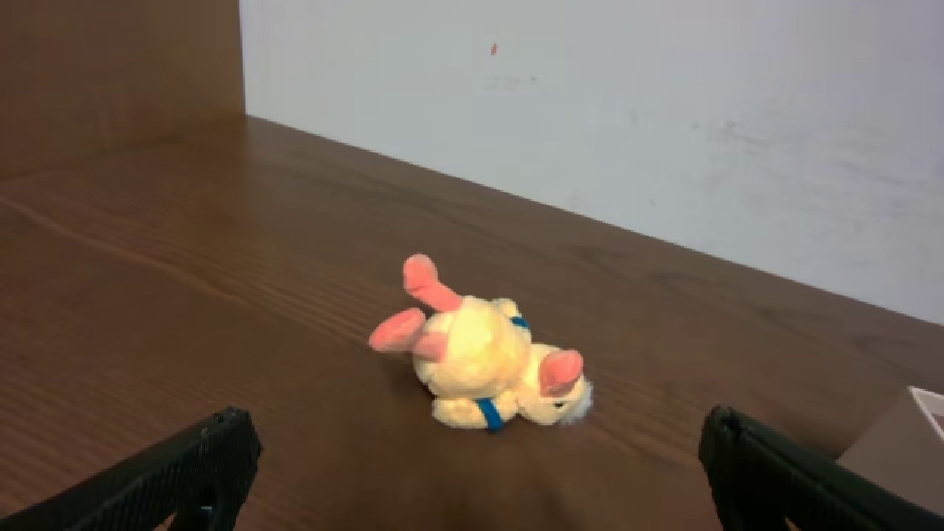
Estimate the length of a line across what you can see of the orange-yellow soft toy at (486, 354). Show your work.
Actual size ~ 9.0 cm
Endpoints: (449, 426), (514, 303)
Size in the image = sqrt((514 - 449)**2 + (426 - 303)**2) = 139 px
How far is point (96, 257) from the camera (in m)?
0.373
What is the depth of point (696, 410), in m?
0.353
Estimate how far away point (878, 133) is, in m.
0.473
